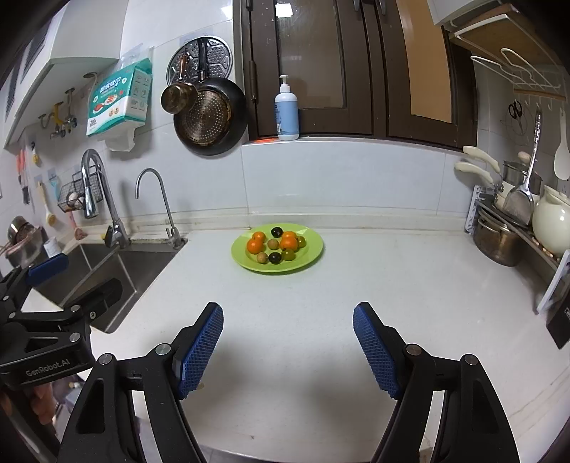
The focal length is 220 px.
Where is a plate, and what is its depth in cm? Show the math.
Position in the image: (311, 251)
Opposite edges: (231, 248), (322, 248)
Span in pixels = 322 − 231 = 91 px
True span ≈ 21.6 cm
Depth = focal length × true span / span in pixels = 220 × 21.6 / 91 = 52.2 cm
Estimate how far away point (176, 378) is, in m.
0.063
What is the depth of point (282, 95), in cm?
46.8
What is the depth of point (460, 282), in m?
0.370
